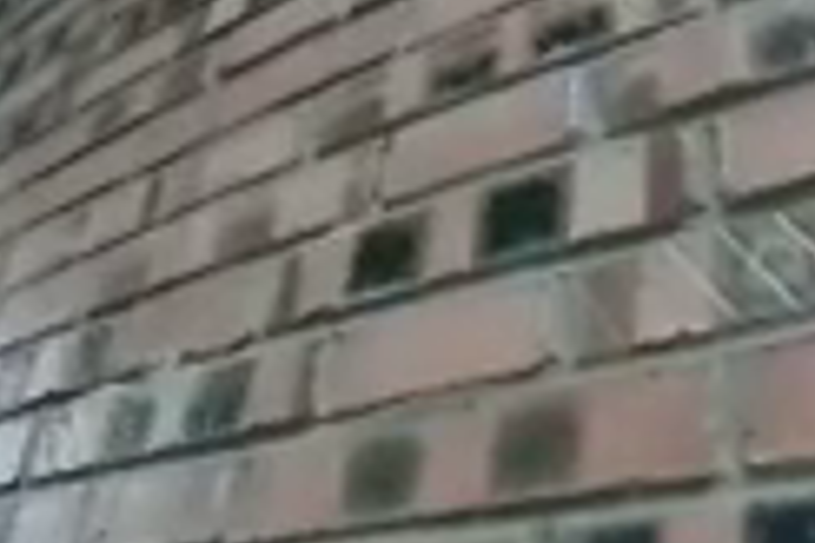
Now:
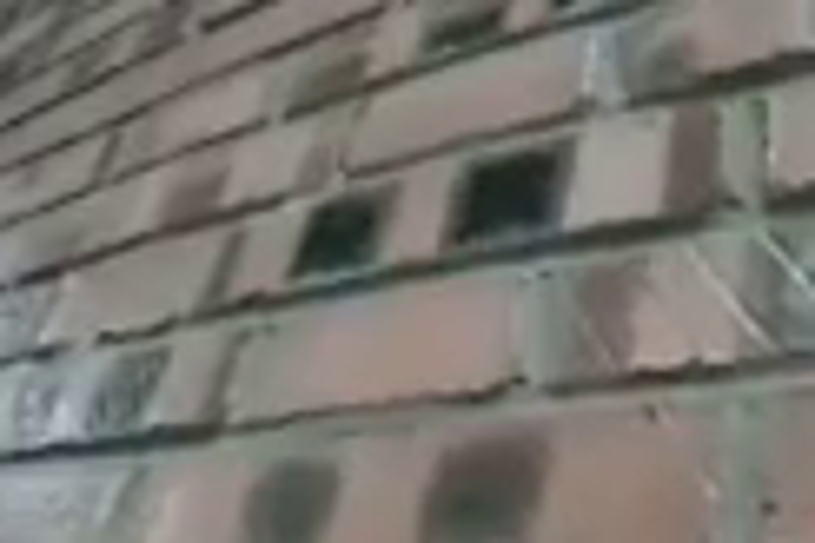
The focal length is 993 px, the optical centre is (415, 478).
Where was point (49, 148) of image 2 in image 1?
[89, 194]
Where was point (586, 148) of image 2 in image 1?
[580, 172]
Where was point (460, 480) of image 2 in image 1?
[516, 439]
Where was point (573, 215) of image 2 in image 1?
[577, 226]
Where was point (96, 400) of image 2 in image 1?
[191, 410]
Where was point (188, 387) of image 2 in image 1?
[276, 390]
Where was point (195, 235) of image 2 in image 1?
[255, 263]
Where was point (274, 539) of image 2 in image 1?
[374, 500]
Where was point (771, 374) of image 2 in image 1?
[741, 336]
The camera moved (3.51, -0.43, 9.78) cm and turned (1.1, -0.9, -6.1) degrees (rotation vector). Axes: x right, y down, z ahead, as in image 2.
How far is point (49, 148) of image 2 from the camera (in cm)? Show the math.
In image 1: (89, 194)
Lens distortion: too large to triangulate
Depth by eye ≈ 62.5 cm
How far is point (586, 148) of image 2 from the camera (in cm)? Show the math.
In image 1: (580, 172)
Lens distortion: too large to triangulate
Depth by eye ≈ 34.1 cm
